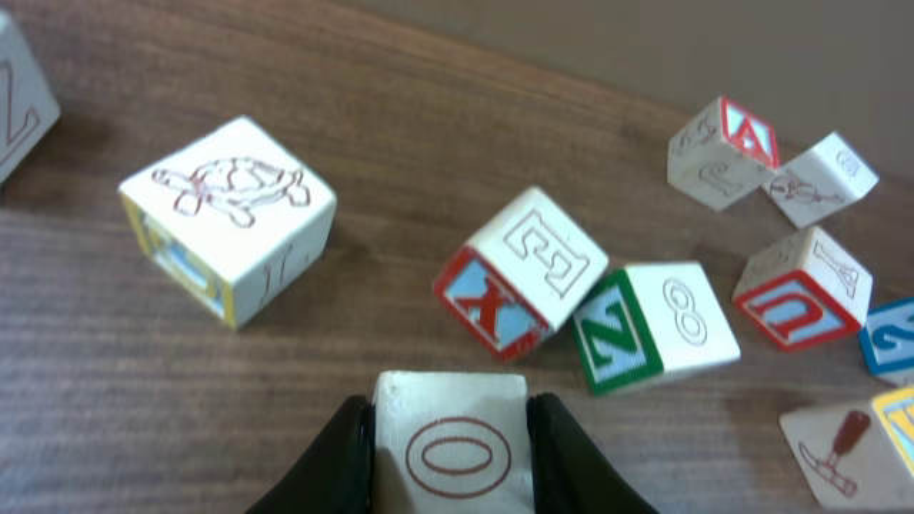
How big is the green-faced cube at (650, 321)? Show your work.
Real span: about 4.1 cm
Edges: (578, 340), (719, 305)
Span in the image = sqrt((719 - 578)^2 + (340 - 305)^2) = 145 px
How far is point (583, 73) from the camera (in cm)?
22.0
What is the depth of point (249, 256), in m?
0.09
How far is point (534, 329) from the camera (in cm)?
11.4
